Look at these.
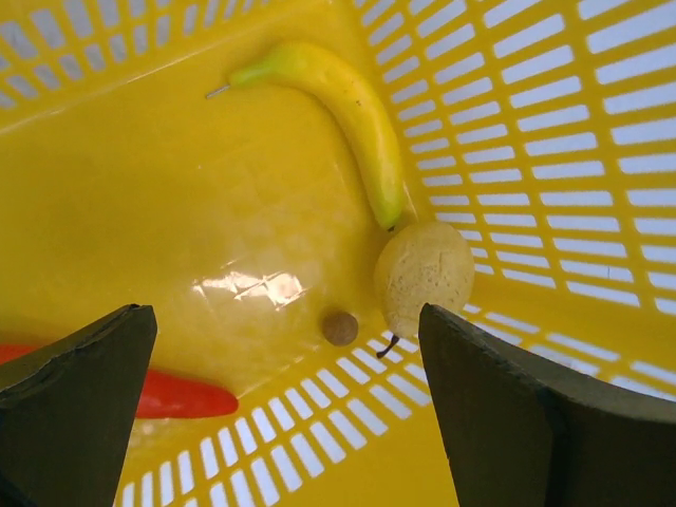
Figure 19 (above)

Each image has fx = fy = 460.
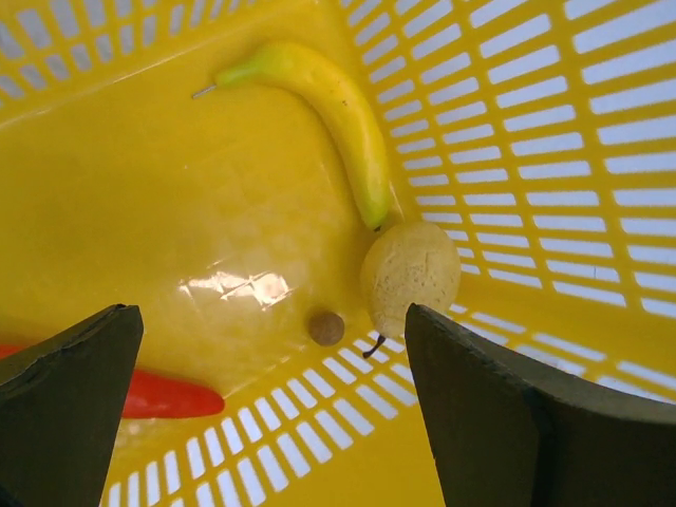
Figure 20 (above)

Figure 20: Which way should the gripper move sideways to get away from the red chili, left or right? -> right
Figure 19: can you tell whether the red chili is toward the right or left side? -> left
